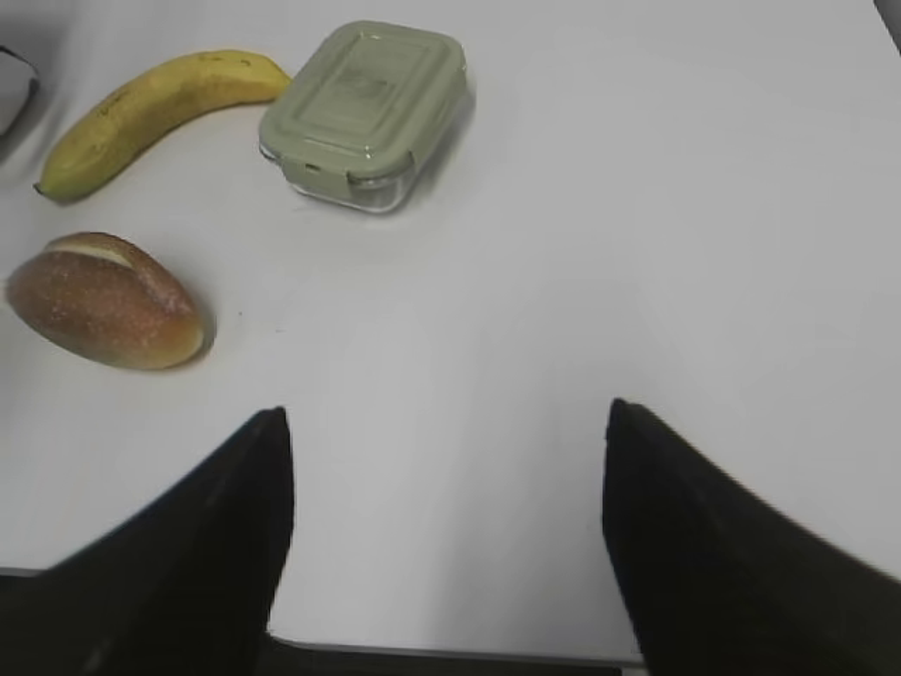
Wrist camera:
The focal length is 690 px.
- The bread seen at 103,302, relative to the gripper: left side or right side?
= left
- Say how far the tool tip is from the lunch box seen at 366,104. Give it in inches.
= 14
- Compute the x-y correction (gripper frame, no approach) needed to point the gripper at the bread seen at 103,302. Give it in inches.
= left: 7 / down: 3
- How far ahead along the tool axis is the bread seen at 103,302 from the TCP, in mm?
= 240
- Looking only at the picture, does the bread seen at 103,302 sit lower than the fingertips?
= no
